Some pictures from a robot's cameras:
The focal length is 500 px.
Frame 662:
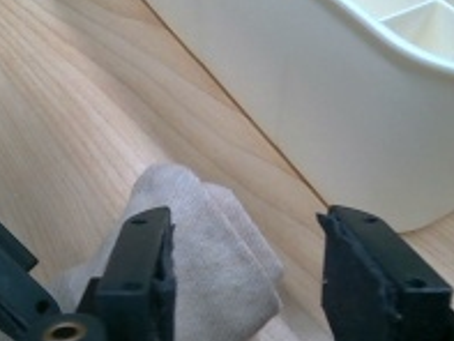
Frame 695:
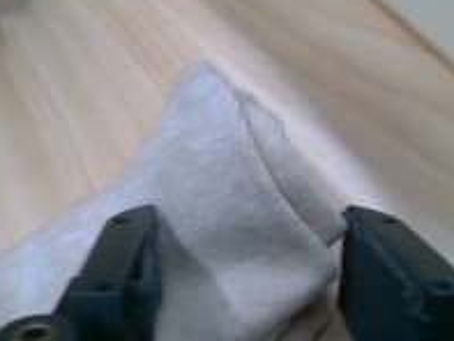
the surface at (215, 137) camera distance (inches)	3.9
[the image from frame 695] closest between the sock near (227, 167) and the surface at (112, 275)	surface at (112, 275)
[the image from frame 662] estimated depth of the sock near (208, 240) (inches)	4.1
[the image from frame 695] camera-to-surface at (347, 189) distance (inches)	5.1
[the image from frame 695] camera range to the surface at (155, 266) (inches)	3.4
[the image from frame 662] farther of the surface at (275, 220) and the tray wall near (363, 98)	surface at (275, 220)
